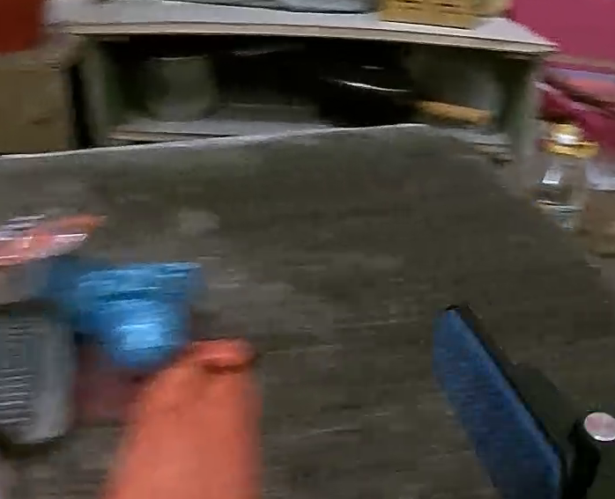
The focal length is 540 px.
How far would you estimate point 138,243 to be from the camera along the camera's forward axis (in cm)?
36.7

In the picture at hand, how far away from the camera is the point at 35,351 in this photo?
22.6 centimetres

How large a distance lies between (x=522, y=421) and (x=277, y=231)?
31.9 centimetres

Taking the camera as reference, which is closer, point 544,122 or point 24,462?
point 24,462

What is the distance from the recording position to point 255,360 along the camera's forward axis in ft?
0.95

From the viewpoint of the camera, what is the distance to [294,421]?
0.26 metres

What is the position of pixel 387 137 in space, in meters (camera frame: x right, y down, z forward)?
(0.079, -0.107, 0.521)

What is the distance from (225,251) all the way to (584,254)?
0.27m

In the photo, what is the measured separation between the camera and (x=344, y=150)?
49.9 cm

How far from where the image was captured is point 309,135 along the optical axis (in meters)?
0.52

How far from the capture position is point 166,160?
1.495 feet

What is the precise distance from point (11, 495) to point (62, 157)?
31.8 centimetres

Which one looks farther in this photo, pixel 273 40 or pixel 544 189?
pixel 544 189

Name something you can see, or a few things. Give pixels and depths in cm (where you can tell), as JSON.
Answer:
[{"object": "silver packet", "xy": [22, 385], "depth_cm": 21.4}, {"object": "red-blue packet", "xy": [31, 244]}, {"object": "blue wrapper", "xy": [132, 310], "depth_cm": 24.7}, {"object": "orange wrapper", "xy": [185, 481], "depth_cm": 21.5}, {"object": "grey table", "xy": [383, 305], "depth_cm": 33.3}]

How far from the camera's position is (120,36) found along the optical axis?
73.2cm

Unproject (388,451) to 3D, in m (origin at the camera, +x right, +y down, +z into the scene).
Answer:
(0.041, 0.097, 0.247)

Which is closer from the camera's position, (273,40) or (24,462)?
(24,462)

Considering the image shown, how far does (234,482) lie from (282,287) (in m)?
0.14
